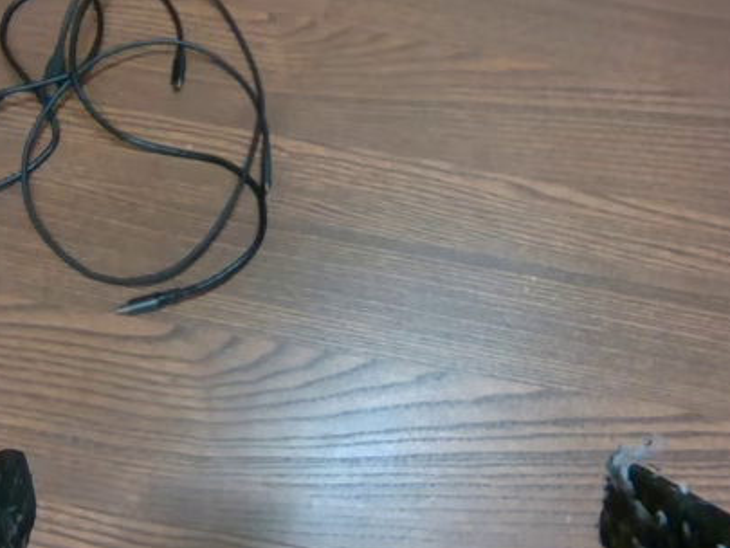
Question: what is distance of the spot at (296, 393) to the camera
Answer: Approximately 37.7 cm

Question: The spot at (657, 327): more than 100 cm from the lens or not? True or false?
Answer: False

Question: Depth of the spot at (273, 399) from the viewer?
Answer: Approximately 37.4 cm

